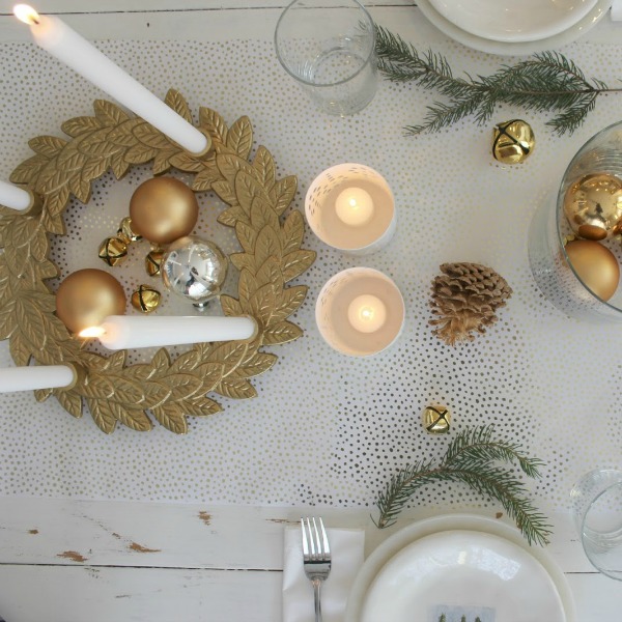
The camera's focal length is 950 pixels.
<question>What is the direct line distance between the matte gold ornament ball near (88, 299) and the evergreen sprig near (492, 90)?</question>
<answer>39cm</answer>
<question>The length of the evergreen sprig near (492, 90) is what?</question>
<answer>21cm</answer>
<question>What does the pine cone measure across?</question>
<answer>6cm</answer>
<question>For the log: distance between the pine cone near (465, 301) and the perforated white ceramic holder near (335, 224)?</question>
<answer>13cm</answer>
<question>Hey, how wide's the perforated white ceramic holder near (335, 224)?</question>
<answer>7cm</answer>
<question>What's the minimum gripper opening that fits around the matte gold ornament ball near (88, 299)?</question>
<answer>6cm</answer>
